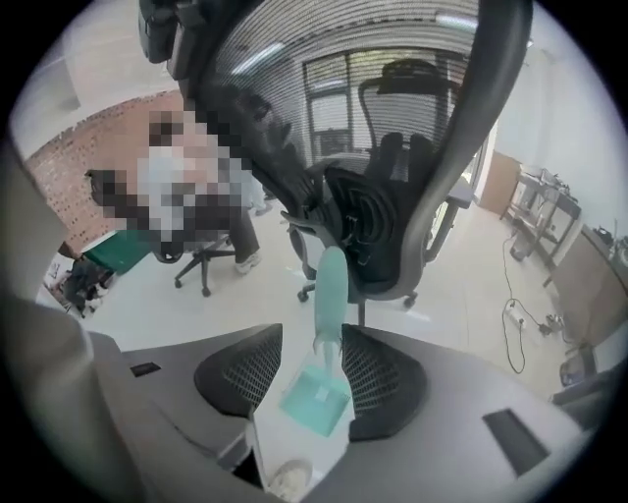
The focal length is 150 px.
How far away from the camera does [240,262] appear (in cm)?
159.4

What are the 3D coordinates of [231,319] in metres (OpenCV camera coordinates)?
(-0.730, 0.640, 1.228)

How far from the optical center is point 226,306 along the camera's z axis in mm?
1341

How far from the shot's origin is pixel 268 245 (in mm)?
2009

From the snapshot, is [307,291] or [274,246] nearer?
[307,291]

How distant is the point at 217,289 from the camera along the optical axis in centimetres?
150.9

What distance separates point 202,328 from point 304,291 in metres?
1.073

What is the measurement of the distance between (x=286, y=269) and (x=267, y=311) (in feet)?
1.679

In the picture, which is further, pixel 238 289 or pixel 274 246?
pixel 274 246

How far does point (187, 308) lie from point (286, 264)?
124.5 cm

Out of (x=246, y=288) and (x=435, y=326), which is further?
(x=246, y=288)

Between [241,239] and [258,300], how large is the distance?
677mm

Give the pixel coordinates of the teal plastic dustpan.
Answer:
(317,401)

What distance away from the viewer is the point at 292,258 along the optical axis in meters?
1.743

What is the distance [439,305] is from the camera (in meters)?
1.120

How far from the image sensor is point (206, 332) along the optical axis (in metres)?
1.134

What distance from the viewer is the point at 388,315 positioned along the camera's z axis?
1.145 metres

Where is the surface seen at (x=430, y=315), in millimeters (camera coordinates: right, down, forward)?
(1101, 584, 1062)
